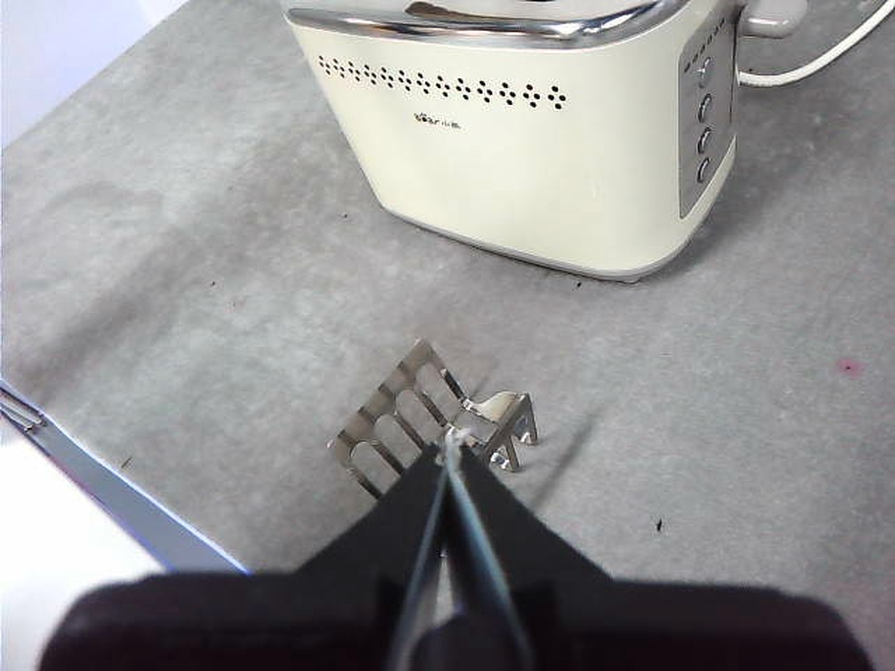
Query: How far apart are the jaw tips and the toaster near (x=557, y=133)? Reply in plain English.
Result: Distance from the claw tips to the toaster near (x=557, y=133) is estimated at 22.5cm.
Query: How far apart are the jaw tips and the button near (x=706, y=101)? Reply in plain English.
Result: Distance from the claw tips to the button near (x=706, y=101) is estimated at 27.0cm.
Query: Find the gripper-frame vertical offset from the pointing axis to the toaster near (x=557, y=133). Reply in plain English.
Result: The up/down offset of the toaster near (x=557, y=133) from the tool axis, in the gripper frame, is 5.2cm up.
